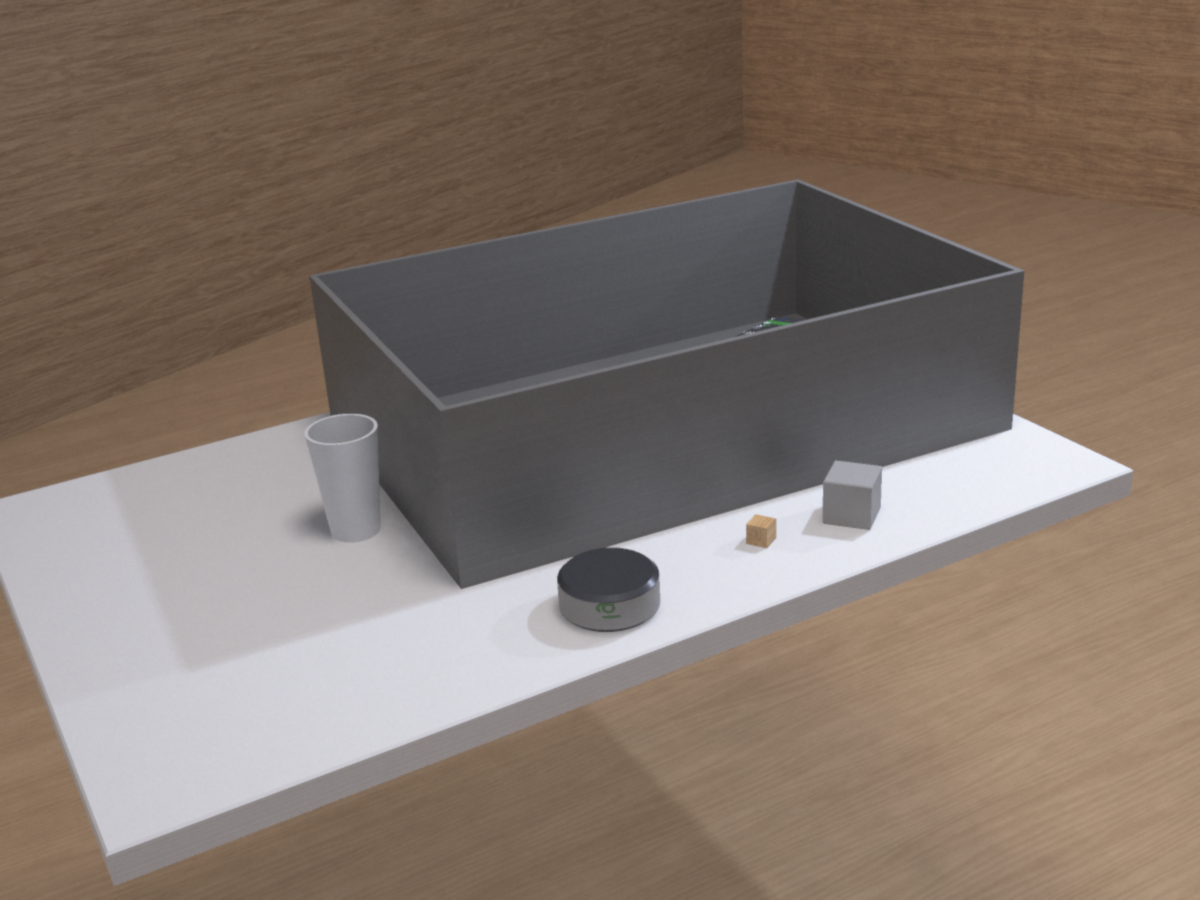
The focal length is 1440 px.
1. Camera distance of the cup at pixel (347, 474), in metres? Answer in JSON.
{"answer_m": 1.29}
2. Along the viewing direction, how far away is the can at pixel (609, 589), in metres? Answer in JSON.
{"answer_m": 1.16}
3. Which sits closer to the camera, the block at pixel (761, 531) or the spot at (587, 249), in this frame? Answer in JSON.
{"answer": "block at pixel (761, 531)"}
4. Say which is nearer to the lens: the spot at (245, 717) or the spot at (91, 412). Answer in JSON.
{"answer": "spot at (245, 717)"}
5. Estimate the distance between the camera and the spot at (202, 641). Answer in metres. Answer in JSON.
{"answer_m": 1.19}
